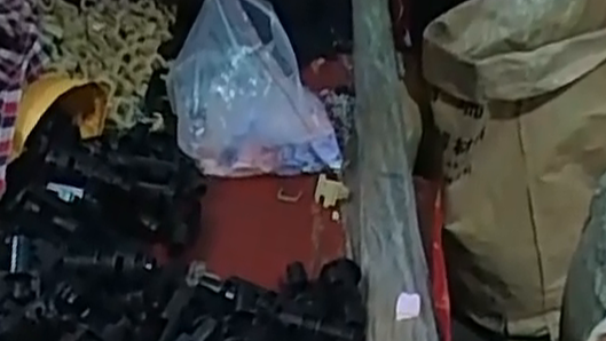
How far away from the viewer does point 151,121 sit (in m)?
0.73

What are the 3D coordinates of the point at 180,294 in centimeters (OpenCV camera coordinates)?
(-7.3, 7.4, 51.9)

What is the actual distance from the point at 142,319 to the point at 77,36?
0.43m

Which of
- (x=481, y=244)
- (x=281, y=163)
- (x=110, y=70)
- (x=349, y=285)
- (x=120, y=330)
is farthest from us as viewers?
(x=481, y=244)

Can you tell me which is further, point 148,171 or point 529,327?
point 529,327

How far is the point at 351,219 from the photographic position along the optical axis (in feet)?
2.09

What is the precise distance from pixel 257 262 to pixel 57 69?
32.3 cm

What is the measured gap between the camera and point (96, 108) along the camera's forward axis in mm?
686

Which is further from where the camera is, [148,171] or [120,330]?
[148,171]

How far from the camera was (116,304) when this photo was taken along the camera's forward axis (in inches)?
20.17

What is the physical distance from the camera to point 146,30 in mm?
907

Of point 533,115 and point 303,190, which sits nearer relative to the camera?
point 303,190

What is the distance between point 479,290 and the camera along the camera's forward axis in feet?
4.72

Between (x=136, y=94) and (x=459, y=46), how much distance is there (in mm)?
691

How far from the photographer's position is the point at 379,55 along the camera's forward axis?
85.5 centimetres

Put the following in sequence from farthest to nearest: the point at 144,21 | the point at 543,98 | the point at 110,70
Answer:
1. the point at 543,98
2. the point at 144,21
3. the point at 110,70

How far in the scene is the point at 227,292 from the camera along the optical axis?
1.797 feet

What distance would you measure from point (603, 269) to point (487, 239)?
0.79 meters

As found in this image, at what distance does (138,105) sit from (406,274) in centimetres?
31.8

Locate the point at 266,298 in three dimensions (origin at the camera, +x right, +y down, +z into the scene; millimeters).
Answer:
(-22, 77, 526)

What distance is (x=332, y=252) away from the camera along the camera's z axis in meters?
0.60

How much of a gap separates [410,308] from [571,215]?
36.22 inches

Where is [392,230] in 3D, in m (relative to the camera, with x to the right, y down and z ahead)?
(0.062, 0.042, 0.605)
